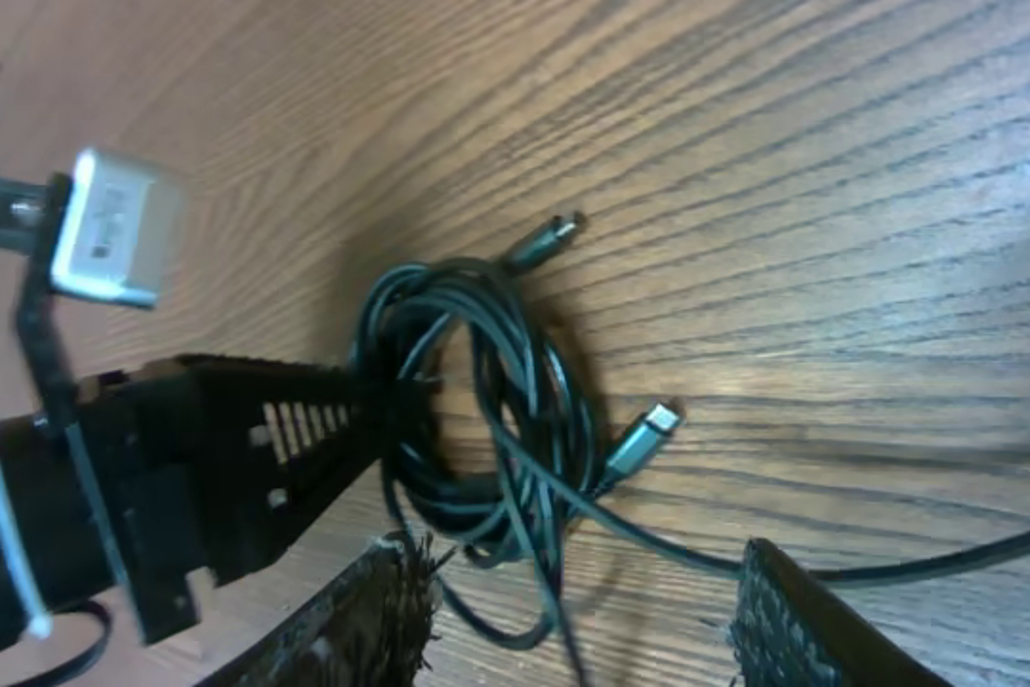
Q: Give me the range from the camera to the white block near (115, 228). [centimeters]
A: 17.0 cm
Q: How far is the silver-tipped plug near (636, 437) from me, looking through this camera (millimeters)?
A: 190 mm
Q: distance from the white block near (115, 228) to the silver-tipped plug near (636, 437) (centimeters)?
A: 15.9 cm
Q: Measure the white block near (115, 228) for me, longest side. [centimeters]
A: 4.1 cm
